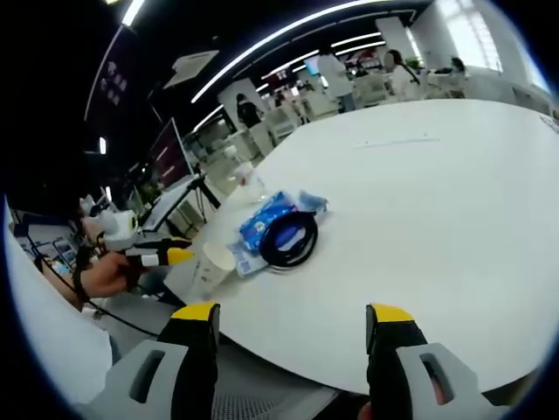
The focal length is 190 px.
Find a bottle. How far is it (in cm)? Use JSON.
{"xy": [243, 174], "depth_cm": 48.2}
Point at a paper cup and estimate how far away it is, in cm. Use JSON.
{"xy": [216, 262], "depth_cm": 29.1}
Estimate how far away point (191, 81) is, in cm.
302.7
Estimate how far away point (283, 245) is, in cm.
33.7
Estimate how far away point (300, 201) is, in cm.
39.5
